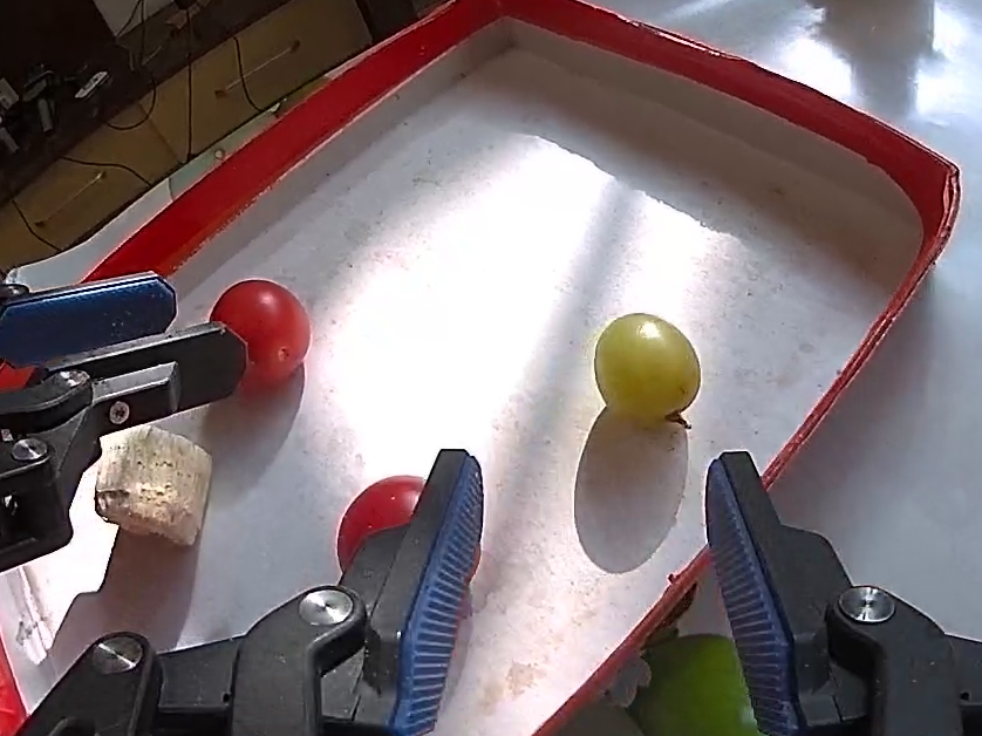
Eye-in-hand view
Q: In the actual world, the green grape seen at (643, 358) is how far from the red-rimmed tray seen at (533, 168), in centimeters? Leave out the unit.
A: 10.3
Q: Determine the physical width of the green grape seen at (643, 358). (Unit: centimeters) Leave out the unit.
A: 2.5
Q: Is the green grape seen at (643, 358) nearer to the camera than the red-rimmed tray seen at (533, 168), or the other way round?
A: green grape
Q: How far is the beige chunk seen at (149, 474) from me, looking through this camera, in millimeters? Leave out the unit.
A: 157
